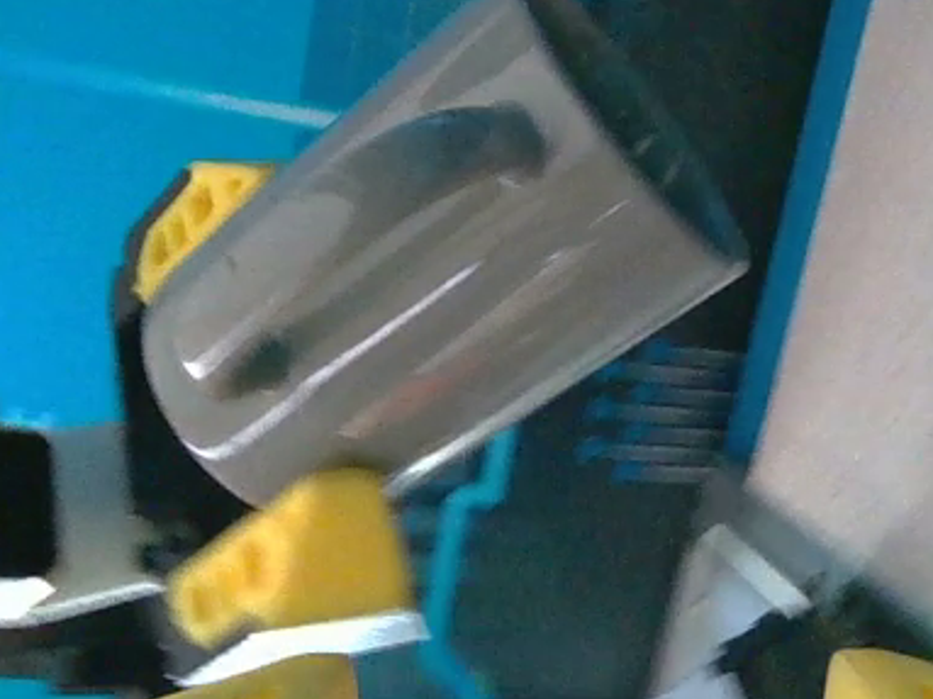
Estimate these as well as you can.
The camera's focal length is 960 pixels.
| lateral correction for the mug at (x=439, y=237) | left |
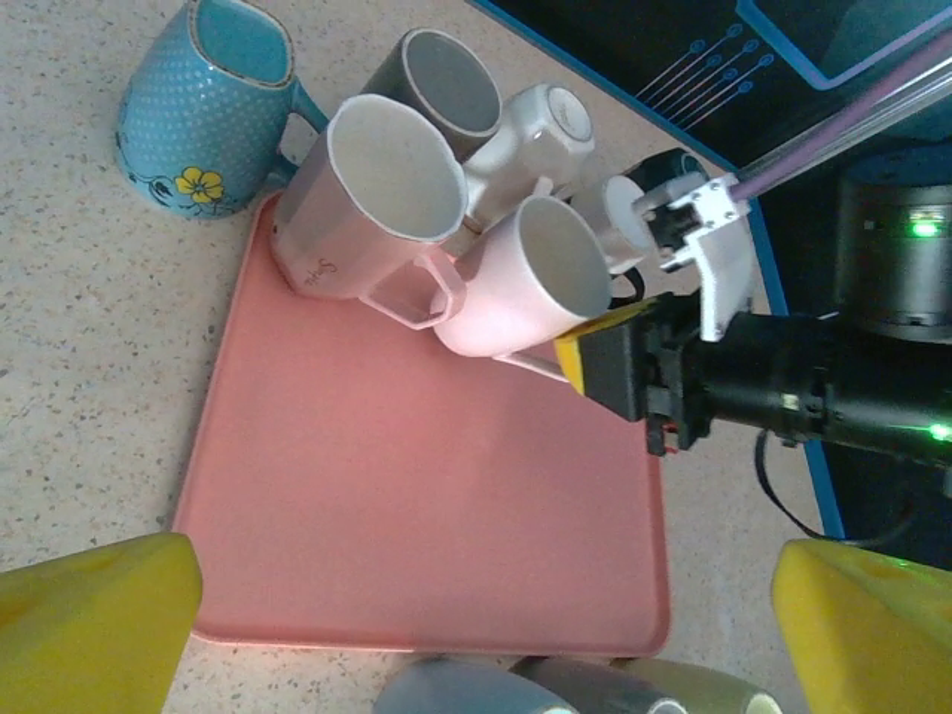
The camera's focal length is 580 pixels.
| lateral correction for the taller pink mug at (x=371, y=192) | left |
